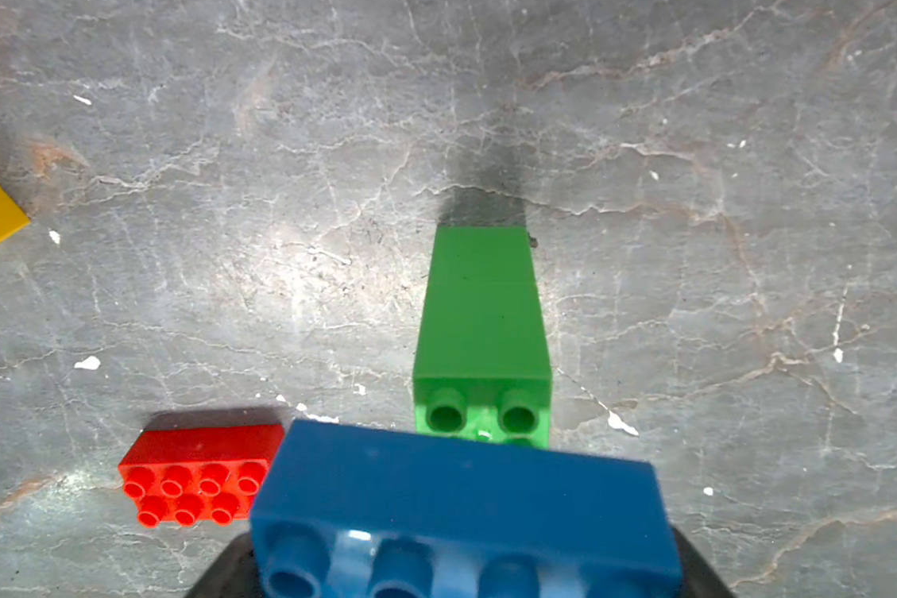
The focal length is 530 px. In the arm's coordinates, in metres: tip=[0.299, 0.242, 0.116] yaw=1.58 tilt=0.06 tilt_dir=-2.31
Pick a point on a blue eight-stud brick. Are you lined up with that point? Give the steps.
Blue eight-stud brick: at (465, 522)
Going straight down, the gripper lands at: (461, 558)
Error right in the image ~ 0.001 m
Error up in the image ~ 0.019 m
Image right, in the arm's axes = (cos(yaw), sin(yaw)) = (cos(1.58), sin(1.58)) = (-0.009, 1.000)
Image up, in the arm's axes = (-sin(yaw), cos(yaw)) = (-1.000, -0.009)
Move = error right * image right + error up * image up = 0.001 * (-0.009, 1.000) + 0.019 * (-1.000, -0.009) = (-0.019, 0.001) m
Goal = tip + move = (0.299, 0.242) + (-0.019, 0.001) = (0.280, 0.243) m
Distance to move = sqrt((-0.019)**2 + 0.001**2) = 0.019 m
Lined up (within 0.02 m)? 0.019 < 0.02, so yes
